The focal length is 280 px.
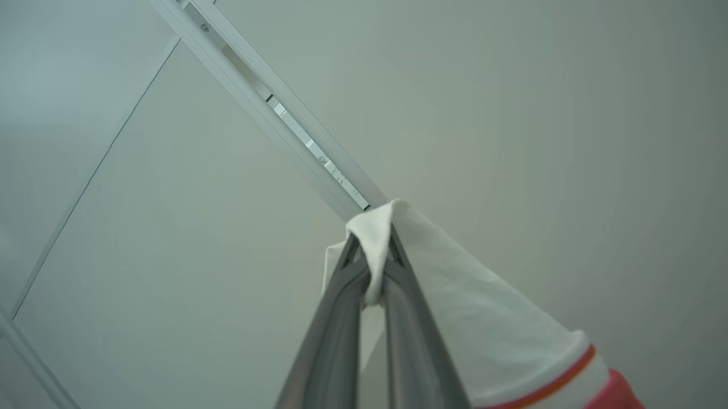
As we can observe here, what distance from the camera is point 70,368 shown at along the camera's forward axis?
0.613 meters

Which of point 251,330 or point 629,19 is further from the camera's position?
point 251,330

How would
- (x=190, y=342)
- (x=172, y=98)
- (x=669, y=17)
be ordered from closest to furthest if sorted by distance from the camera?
(x=669, y=17), (x=172, y=98), (x=190, y=342)

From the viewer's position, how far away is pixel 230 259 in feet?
1.743

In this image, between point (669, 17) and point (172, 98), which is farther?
point (172, 98)

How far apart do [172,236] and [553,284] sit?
67.6 cm

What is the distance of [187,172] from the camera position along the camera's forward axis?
50.7 centimetres

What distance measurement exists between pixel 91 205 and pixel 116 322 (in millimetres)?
258

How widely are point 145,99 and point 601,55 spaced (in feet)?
2.388

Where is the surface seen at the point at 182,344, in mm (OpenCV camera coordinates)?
(-382, 299, 579)

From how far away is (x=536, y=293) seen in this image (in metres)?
0.437

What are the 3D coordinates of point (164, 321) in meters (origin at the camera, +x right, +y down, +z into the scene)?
(-0.418, 0.249, 0.575)

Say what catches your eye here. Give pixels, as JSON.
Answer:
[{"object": "metal track", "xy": [285, 113]}]

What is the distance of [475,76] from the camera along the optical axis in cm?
41.6

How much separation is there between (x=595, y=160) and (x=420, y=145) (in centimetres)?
24.9

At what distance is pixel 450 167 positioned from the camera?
0.443m

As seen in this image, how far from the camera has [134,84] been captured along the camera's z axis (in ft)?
1.580

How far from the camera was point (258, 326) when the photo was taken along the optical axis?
21.42 inches
